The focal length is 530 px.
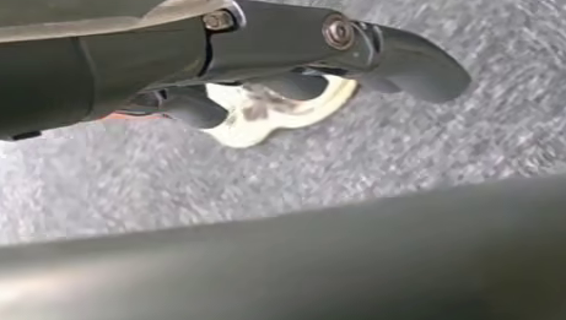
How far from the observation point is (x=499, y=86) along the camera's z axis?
556 mm

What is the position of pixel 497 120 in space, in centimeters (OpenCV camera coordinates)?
(22.7, -4.1, 56.1)

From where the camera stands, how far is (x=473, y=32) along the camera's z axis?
0.563 metres

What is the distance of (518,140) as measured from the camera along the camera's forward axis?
1.811ft

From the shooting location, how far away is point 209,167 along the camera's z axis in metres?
0.775

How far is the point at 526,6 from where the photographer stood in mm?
534

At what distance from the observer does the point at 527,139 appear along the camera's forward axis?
54.8 centimetres

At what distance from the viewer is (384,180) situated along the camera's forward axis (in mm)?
632

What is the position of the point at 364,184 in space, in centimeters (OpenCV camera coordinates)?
(9.9, 3.1, 64.7)

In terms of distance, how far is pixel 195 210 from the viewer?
0.796m

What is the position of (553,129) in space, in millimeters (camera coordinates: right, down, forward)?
(273, -31, 535)

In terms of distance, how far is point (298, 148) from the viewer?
69.1cm
